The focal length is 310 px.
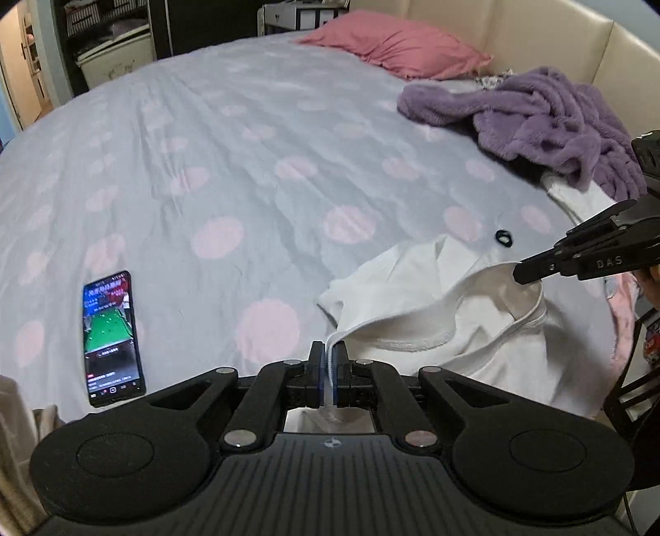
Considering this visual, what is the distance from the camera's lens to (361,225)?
0.401 meters

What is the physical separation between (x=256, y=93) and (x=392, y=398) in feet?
2.645

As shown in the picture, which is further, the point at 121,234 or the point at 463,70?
the point at 463,70

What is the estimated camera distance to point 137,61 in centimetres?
151.0

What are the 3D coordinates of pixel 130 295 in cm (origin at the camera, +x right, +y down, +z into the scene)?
(-23.9, 2.5, 31.0)

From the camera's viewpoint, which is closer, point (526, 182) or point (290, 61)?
point (526, 182)

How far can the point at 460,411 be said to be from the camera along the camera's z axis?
0.064m

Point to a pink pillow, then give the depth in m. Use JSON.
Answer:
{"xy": [396, 43], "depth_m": 0.838}

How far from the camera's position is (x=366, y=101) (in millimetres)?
674

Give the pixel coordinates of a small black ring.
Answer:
[504, 238]

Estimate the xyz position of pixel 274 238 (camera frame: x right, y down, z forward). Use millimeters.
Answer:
(-71, -46, 381)

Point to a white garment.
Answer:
(466,326)

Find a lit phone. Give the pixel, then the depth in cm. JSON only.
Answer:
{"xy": [111, 334], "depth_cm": 27.5}

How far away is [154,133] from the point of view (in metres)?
0.545

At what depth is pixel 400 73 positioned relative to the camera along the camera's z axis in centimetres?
83.0

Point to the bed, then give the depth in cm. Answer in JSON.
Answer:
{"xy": [247, 144], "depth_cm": 51.3}

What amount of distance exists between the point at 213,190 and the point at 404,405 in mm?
441

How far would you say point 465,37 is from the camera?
91.4cm

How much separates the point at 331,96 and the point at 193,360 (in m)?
0.676

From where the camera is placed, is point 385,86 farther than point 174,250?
Yes

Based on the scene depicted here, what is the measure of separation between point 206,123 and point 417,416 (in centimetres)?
67.9

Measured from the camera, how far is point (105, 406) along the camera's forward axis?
9.27 inches
